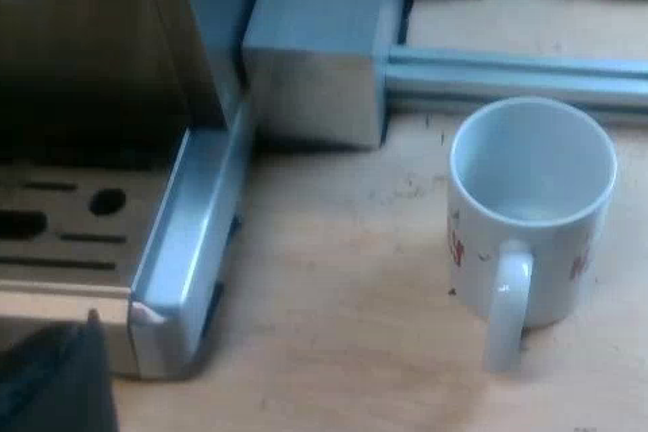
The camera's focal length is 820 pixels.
Placing a thin print of this photo face down on a lightbox and looking down through the paper, which side would the mug appear on: left or right?
Left.
Which side edge of the image, right or left, would the mug reach first if pushed sideways along the shortest route out?
Right.
